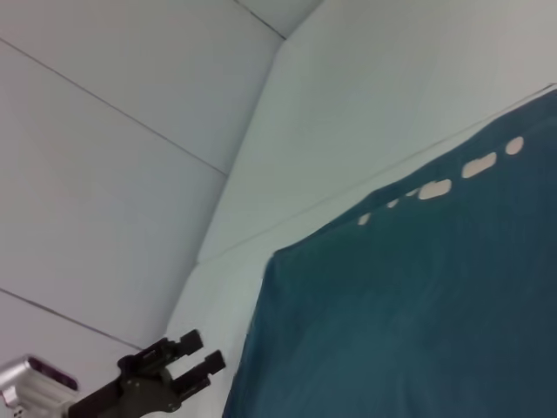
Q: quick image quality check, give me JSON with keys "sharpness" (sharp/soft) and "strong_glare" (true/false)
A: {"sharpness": "soft", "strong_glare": false}
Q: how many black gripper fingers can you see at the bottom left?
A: two
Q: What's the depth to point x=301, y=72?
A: 102.3cm
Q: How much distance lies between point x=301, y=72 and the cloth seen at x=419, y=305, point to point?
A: 70.7cm
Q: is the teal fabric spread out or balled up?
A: It's spread out over the white surface.
